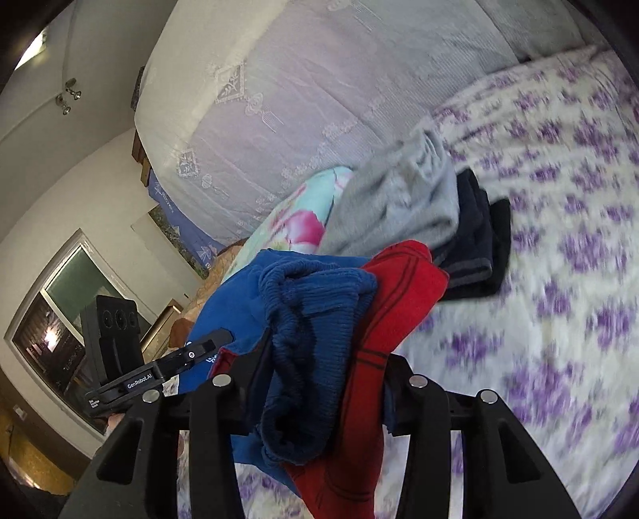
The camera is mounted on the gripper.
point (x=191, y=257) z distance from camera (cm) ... 176.5
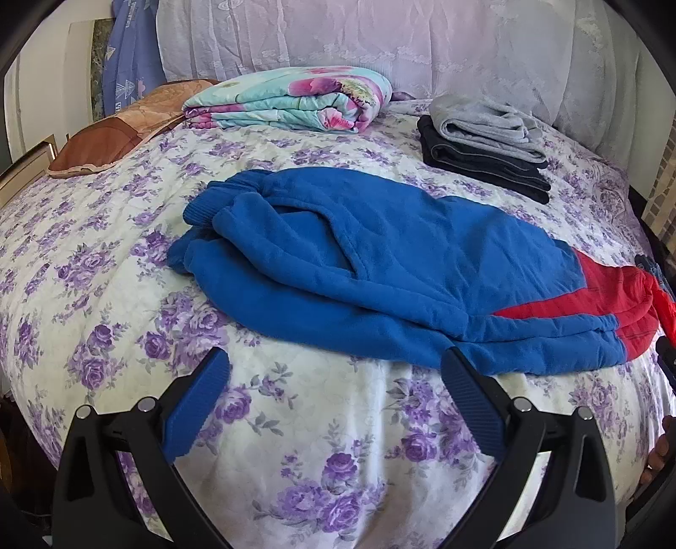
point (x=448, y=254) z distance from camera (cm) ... 19.3
